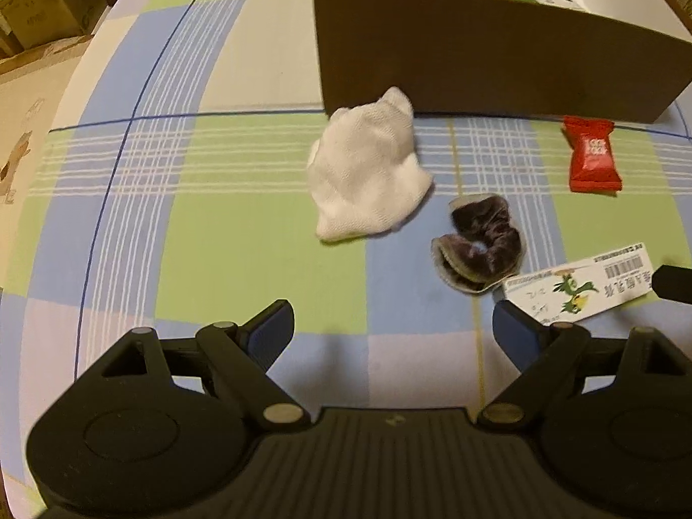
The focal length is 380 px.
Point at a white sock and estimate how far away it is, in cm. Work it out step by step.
Pixel: (362, 166)
Opposite edges: (346, 108), (381, 232)
Apparent span = √((381 − 346)² + (232 − 108)²) = 129 px
True span ≈ 8.3 cm
Distance = focal length × true span ÷ apparent span = 380 × 8.3 ÷ 129 = 24.4 cm
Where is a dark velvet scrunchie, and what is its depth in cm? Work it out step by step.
Pixel: (479, 248)
Opposite edges: (458, 198), (493, 286)
Apparent span = √((493 − 458)² + (286 − 198)²) = 95 px
True span ≈ 6.0 cm
Distance = focal length × true span ÷ apparent span = 380 × 6.0 ÷ 95 = 24.0 cm
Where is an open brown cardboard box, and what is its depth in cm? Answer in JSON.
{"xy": [505, 55], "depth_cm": 23.9}
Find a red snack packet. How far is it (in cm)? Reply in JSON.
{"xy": [592, 155], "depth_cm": 27.6}
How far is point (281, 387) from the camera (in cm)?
20.7
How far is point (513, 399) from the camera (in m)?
0.065
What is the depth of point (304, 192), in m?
0.264
